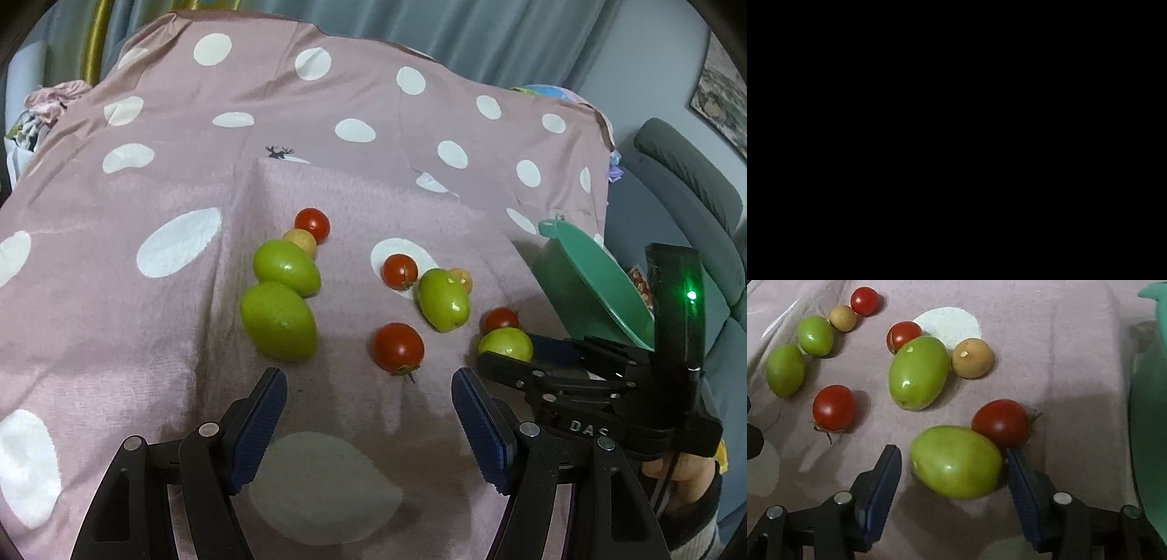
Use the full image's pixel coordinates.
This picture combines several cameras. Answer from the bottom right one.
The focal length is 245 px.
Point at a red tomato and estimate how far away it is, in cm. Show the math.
Position in the image: (1000, 423)
Endpoints: (983, 406), (1028, 439)
Apparent size = √((1028 − 983)² + (439 − 406)²) = 56 px
Physical size ≈ 2.9 cm
Depth = focal length × physical size ÷ apparent size = 245 × 2.9 ÷ 56 = 12.7 cm
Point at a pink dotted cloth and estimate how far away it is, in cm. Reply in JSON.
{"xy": [1033, 289], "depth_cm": 19.4}
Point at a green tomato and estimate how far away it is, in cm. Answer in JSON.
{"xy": [956, 466], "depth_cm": 10.0}
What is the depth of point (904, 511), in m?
0.118
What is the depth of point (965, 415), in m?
0.149
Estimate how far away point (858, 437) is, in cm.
14.8
